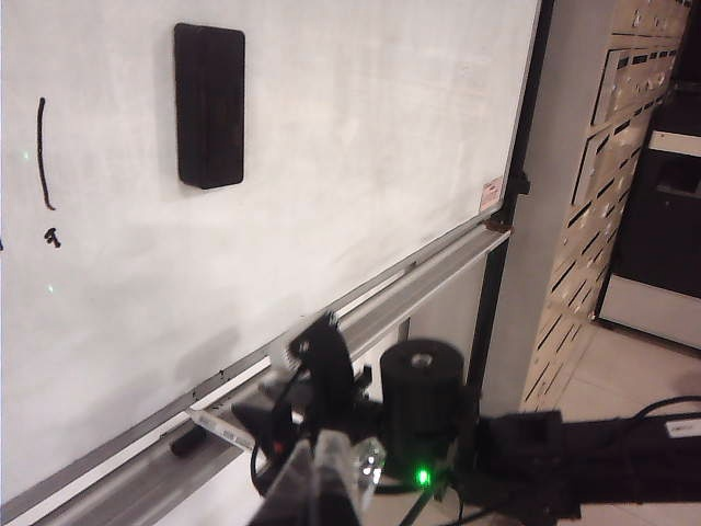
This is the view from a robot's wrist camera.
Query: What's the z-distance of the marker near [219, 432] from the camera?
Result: It's about 494 millimetres away.
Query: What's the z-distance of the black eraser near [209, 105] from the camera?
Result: It's about 393 millimetres away.
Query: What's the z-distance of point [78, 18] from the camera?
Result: It's about 316 millimetres away.
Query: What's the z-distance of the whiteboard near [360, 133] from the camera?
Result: It's about 613 millimetres away.
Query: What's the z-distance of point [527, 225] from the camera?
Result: It's about 1199 millimetres away.
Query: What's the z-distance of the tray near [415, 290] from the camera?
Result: It's about 808 millimetres away.
